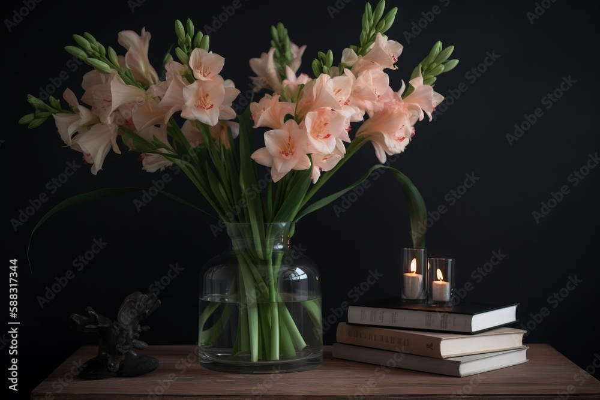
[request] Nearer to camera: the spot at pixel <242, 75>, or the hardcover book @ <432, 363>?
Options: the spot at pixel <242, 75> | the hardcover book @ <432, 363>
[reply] the hardcover book @ <432, 363>
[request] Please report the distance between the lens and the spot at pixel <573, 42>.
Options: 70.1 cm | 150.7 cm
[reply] 150.7 cm
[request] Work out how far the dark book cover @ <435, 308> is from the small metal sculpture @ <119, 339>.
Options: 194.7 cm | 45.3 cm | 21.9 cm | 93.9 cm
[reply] 45.3 cm
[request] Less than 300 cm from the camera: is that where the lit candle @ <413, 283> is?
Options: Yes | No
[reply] Yes
